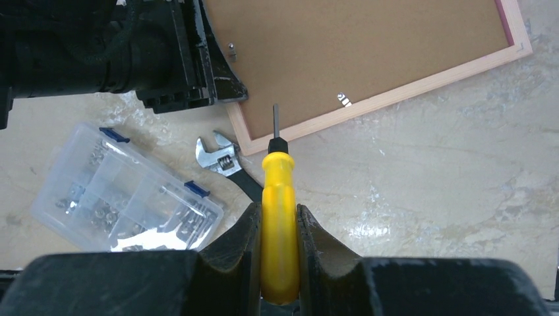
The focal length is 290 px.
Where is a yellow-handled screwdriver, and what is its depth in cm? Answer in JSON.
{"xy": [280, 253], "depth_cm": 11.2}
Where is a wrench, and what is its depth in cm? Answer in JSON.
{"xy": [220, 160], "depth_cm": 35.1}
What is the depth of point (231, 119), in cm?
35.0
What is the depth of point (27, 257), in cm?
39.1
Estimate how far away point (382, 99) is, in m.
0.323
